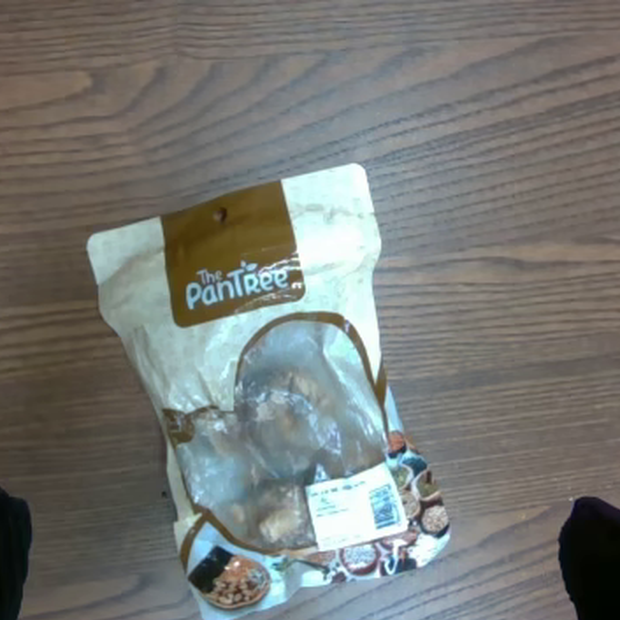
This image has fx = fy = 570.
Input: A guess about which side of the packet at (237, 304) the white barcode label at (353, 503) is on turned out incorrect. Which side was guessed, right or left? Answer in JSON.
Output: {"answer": "left"}
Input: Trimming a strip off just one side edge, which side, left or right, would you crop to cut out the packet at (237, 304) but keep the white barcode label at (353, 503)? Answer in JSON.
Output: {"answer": "left"}
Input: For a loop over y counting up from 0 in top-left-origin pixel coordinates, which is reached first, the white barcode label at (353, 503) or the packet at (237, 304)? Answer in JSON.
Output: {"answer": "the packet"}
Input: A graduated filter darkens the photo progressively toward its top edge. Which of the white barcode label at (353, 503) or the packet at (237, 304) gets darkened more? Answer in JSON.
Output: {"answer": "the packet"}
